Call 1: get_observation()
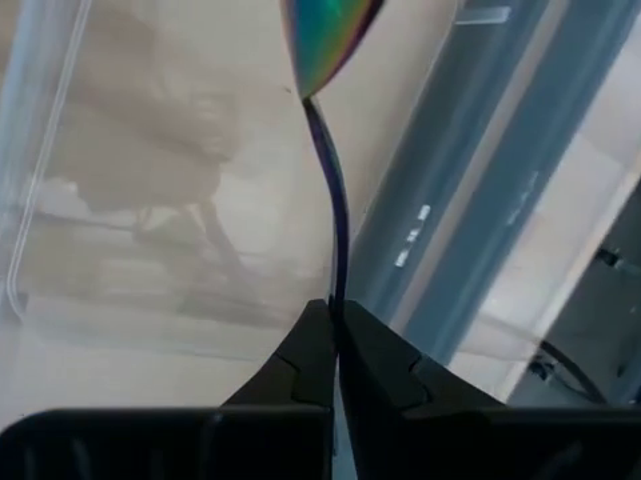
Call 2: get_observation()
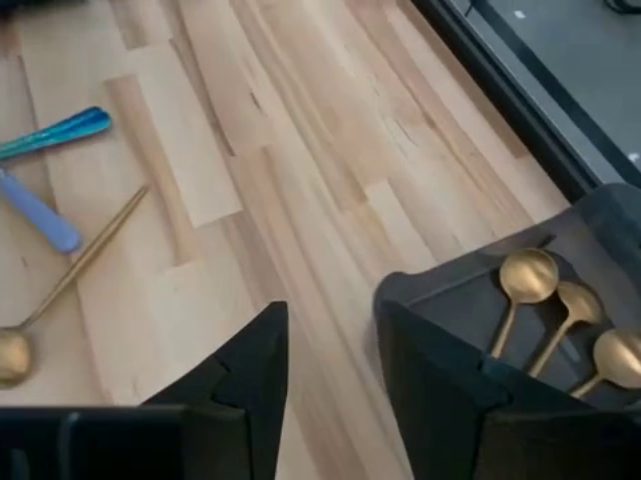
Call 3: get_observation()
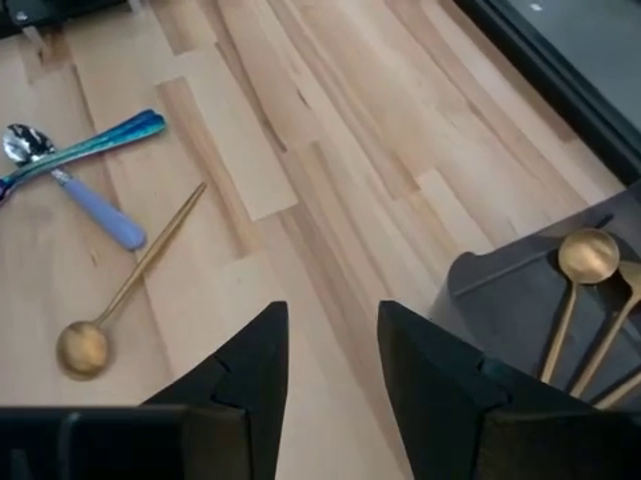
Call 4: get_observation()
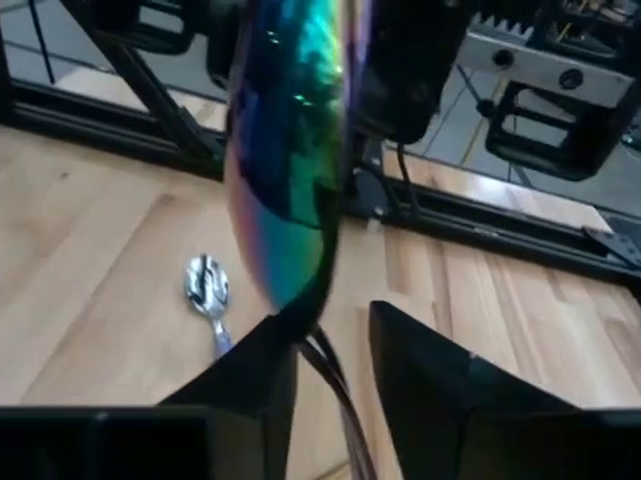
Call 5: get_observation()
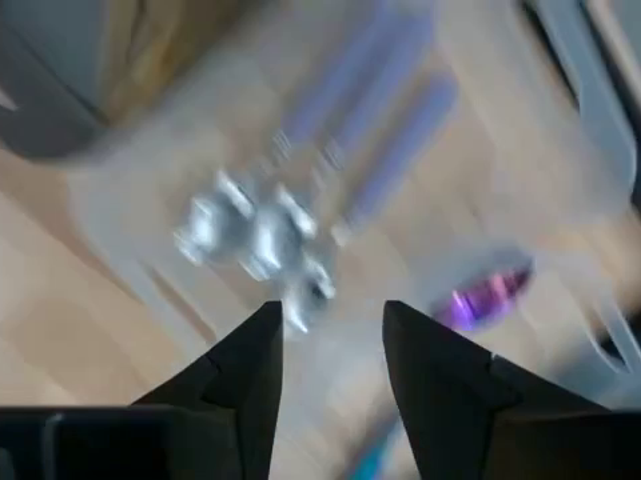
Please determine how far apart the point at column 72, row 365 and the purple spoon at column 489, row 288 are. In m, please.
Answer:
0.250
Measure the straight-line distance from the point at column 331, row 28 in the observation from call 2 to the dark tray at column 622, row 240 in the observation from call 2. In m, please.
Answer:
0.317
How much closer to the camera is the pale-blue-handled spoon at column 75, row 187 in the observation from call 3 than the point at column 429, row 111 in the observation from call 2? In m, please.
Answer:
0.053
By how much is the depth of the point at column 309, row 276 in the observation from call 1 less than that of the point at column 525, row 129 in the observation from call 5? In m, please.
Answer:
0.069
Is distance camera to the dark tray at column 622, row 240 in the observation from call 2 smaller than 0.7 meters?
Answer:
Yes
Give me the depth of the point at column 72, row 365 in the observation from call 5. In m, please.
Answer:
0.244
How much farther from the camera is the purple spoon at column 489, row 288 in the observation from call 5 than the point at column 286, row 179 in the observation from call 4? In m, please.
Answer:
0.189
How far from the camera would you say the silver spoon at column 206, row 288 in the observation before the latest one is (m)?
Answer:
0.328
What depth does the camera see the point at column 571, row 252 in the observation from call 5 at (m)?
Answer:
0.274
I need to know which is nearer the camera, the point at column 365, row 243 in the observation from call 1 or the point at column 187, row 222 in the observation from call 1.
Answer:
point at column 187, row 222 in the observation from call 1
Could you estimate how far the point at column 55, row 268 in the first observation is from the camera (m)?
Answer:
0.130
